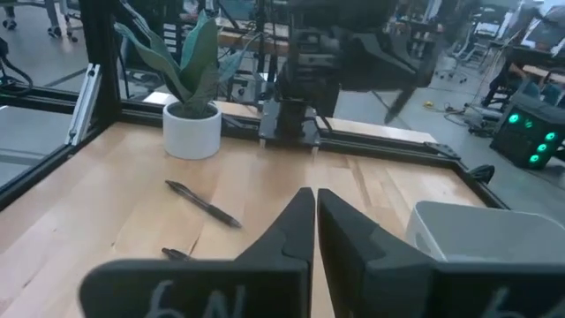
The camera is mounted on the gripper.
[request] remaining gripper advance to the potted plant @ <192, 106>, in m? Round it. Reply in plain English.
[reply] Something like 0.38 meters.
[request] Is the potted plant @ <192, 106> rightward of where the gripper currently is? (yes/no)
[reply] no
